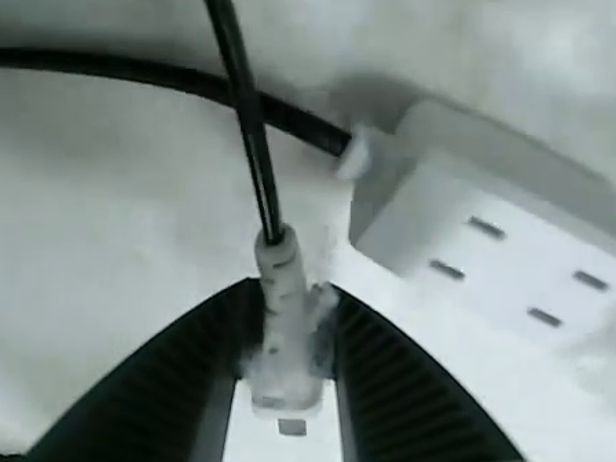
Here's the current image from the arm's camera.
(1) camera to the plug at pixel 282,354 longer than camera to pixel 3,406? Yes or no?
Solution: no
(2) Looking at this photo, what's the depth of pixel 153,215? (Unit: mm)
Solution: That's 142 mm.
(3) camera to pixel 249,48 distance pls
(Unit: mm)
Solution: Its depth is about 111 mm.
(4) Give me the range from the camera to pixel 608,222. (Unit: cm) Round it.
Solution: Its depth is about 11 cm.
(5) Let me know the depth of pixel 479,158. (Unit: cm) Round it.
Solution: Approximately 10 cm.
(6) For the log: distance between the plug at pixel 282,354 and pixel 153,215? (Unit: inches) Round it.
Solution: Estimated: 2 in.
